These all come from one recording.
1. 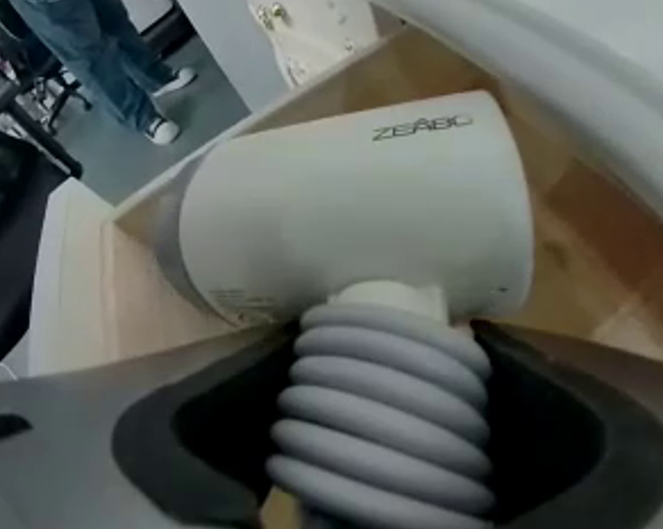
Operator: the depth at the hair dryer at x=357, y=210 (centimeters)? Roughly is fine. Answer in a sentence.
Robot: The distance between the lens and the hair dryer at x=357, y=210 is 8 cm.
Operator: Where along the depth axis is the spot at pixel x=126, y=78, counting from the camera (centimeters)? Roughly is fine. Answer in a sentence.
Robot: Seen from the camera, the spot at pixel x=126, y=78 lies at a depth of 138 cm.
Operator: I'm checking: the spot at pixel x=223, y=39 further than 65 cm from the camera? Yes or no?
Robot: Yes.
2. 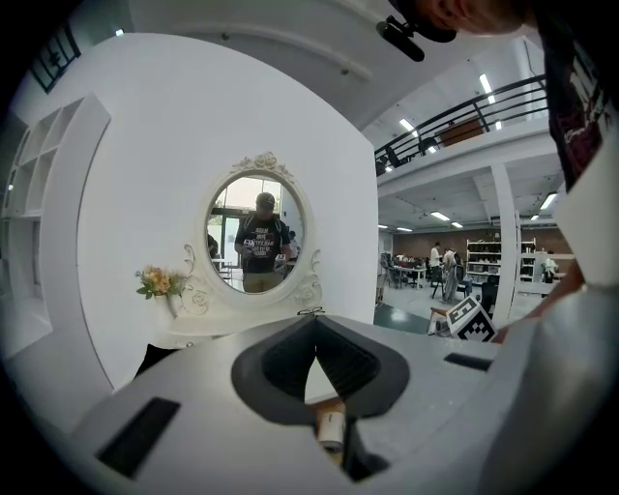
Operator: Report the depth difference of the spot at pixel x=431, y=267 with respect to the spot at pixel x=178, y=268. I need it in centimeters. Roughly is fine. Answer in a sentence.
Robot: Subtracting the depth of the spot at pixel x=178, y=268 from that of the spot at pixel x=431, y=267 gives 412 cm.
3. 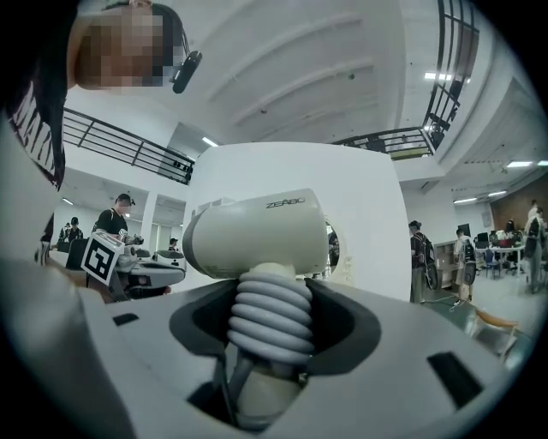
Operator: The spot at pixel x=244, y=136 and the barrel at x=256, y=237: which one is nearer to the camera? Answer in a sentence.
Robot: Comparing the spot at pixel x=244, y=136 and the barrel at x=256, y=237, the smaller distance from the camera belongs to the barrel at x=256, y=237.
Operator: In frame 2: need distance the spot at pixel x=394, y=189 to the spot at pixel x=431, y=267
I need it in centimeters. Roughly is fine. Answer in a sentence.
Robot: The actual distance between the spot at pixel x=394, y=189 and the spot at pixel x=431, y=267 is close to 369 cm.
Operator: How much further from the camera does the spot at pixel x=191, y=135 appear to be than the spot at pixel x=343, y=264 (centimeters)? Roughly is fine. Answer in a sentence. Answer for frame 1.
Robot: Along the optical axis, the spot at pixel x=191, y=135 is offset behind the spot at pixel x=343, y=264 by 141 cm.
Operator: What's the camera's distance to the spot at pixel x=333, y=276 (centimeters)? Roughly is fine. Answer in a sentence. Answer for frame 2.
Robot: The estimated depth of the spot at pixel x=333, y=276 from the camera is 80 cm.
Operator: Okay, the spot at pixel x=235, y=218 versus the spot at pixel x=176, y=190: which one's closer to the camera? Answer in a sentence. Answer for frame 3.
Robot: The nearer to the camera, of the spot at pixel x=235, y=218 and the spot at pixel x=176, y=190, is the spot at pixel x=235, y=218.
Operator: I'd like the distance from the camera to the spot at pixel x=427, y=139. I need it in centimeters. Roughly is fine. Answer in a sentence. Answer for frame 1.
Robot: Along the camera's viewing axis, the spot at pixel x=427, y=139 is 8 cm out.
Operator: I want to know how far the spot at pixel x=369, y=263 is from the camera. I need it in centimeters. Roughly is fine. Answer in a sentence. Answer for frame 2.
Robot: From the lens, the spot at pixel x=369, y=263 is about 95 cm away.
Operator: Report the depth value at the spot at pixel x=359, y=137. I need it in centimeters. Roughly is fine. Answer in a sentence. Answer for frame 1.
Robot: Looking through the camera, the spot at pixel x=359, y=137 is about 8 cm away.
